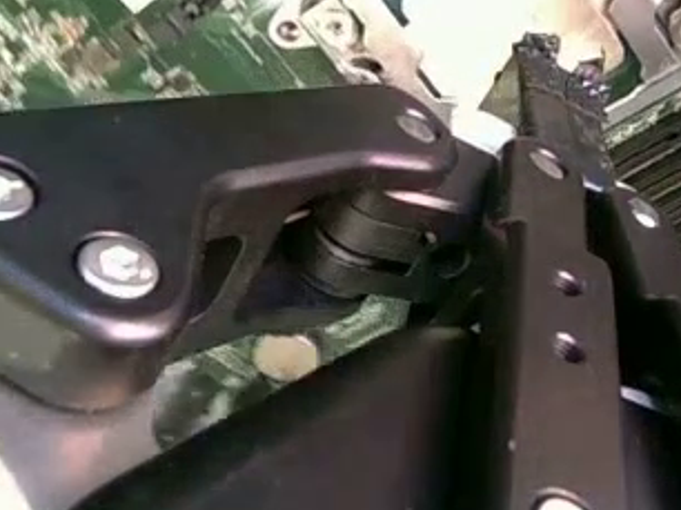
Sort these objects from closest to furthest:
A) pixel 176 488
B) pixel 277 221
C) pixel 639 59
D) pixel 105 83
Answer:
pixel 176 488, pixel 277 221, pixel 639 59, pixel 105 83

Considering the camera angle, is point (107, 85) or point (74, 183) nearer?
point (74, 183)

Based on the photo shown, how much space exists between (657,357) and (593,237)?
2.7 cm

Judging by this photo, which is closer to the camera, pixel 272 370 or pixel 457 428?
pixel 457 428

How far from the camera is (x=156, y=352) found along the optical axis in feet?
0.24

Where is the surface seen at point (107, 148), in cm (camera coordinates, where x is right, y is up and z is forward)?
(-2.1, 1.0, 8.5)

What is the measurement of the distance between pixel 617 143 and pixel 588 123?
0.08m

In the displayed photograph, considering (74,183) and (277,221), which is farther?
(277,221)

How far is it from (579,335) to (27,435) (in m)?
0.05

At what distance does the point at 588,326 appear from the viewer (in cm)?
8.6

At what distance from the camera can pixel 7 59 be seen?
0.23 metres

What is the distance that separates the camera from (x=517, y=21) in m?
0.20

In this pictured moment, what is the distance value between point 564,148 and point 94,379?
8.2cm

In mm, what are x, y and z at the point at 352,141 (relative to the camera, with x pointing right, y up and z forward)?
(2, 13, 103)

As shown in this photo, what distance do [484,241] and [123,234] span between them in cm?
4.5

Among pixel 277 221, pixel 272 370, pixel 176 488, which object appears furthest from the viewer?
pixel 272 370

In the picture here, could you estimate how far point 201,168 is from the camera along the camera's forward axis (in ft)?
0.29

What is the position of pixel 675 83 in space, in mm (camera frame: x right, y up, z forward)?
(82, 42, 207)

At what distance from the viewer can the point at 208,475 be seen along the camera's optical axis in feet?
0.22

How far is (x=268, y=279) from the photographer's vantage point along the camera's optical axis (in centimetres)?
10.9

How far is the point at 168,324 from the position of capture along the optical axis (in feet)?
0.24

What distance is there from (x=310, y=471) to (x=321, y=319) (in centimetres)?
4.3

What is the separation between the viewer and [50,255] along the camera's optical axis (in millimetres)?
72
